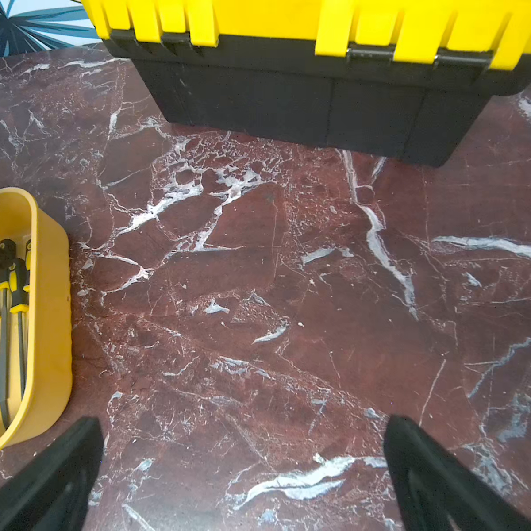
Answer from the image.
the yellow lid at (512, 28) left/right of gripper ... right
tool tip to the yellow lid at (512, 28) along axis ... 14.1cm
